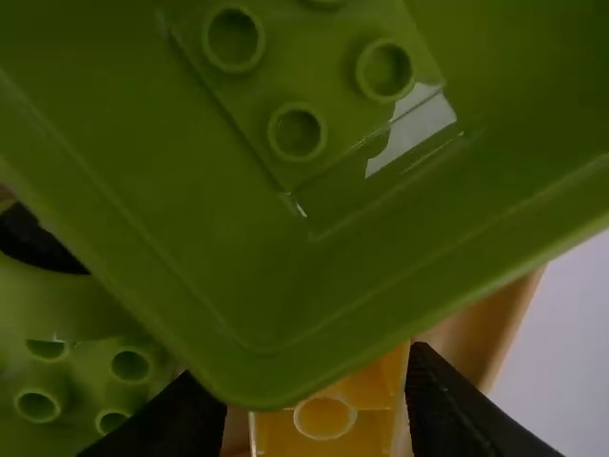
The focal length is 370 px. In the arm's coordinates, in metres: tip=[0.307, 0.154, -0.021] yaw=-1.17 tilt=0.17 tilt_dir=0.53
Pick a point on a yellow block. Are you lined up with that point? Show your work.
Yellow block: at (324, 419)
Spot straight below the gripper: (314, 367)
Gap right in the picture ~ 0.002 m
Gap up in the picture ~ -0.002 m
Picture right, in the arm's axes = (cos(yaw), sin(yaw)) = (cos(-1.17), sin(-1.17)) = (0.390, -0.921)
Picture up, in the arm's axes = (-sin(yaw), cos(yaw)) = (0.921, 0.390)
Move = gap right * picture right + gap up * picture up = 0.002 * (0.390, -0.921) + (-0.002) * (0.921, 0.390) = (-0.001, -0.003) m
Target = tip + move = (0.307, 0.154) + (-0.001, -0.003) = (0.306, 0.151) m
Length of the move = sqrt((-0.001)**2 + (-0.003)**2) = 0.003 m
Lined up (within 0.02 m)? 0.003 < 0.02, so yes
